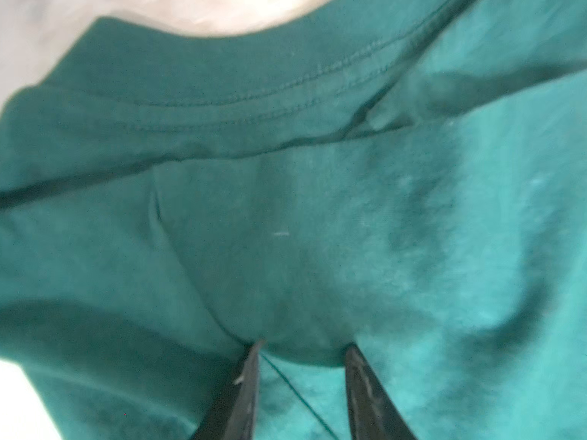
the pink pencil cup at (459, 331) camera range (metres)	not found
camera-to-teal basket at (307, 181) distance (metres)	teal basket not found
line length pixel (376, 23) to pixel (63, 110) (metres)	0.114
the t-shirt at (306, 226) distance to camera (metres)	0.096
